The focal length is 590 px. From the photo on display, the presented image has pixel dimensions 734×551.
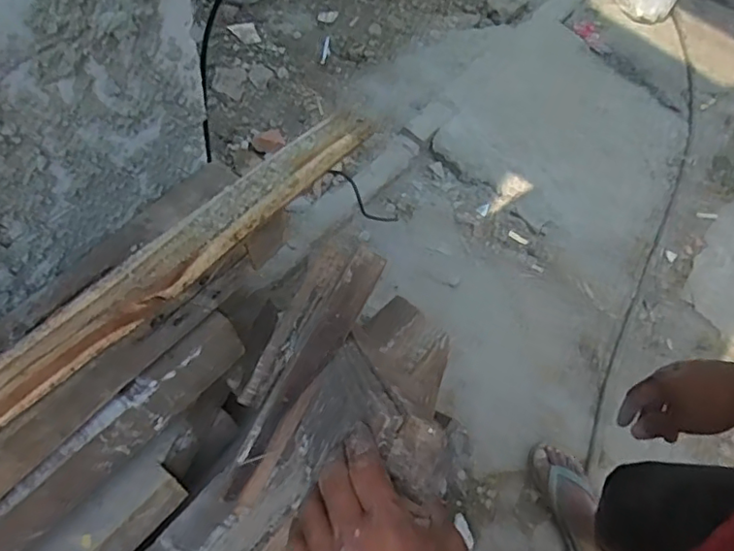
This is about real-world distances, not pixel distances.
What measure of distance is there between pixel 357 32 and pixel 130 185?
4.603ft

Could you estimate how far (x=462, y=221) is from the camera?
170.1 cm

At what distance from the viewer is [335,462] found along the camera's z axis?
1.263 ft

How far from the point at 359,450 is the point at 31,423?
422 millimetres

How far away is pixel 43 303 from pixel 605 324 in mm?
1358

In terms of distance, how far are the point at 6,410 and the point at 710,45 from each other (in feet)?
7.349

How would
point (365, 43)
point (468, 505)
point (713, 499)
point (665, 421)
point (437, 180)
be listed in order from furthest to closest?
point (365, 43), point (437, 180), point (468, 505), point (713, 499), point (665, 421)

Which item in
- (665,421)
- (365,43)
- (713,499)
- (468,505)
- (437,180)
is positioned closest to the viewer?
(665,421)

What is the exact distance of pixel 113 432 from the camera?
716 mm

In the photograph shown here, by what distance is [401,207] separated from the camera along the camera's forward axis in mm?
1700

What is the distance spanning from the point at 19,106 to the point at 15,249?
184 mm

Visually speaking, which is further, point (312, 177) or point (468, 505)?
point (468, 505)

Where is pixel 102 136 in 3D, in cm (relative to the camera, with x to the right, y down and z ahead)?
(-28.5, -15.0, 63.8)

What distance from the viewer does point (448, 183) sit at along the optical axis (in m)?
1.732

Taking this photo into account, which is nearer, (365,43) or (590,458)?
(590,458)

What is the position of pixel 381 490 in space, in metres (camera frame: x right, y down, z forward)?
(0.009, 0.130, 0.359)

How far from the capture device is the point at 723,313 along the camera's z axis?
165.7 centimetres

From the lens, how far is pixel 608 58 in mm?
1942

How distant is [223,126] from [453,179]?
0.686m

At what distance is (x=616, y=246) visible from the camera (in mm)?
1697

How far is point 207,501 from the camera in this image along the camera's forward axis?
886 millimetres

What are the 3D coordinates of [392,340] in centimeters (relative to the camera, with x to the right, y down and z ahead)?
(4.4, 11.5, 103.7)
